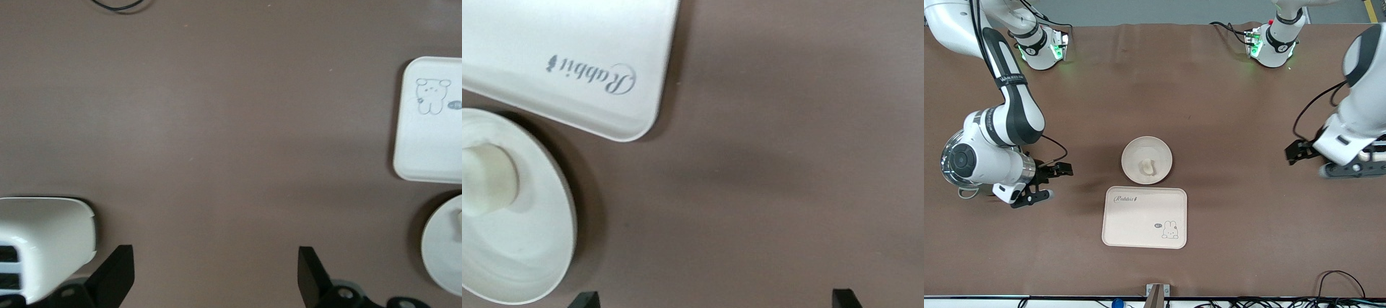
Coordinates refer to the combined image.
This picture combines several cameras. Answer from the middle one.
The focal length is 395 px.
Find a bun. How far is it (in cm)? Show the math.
Position in the image: (486, 178)
Edge pixels: (483, 143), (491, 212)
Size in the image = sqrt((491 - 483)^2 + (212 - 143)^2) = 69 px
Real size ≈ 6.4 cm
Distance from the camera = focal length * real size / size in the image = 395 * 6.4 / 69 = 36.6 cm
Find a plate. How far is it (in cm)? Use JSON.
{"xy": [527, 263], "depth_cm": 40.3}
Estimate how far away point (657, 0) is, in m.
0.303
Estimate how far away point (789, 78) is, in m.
0.291
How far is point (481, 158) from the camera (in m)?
0.351
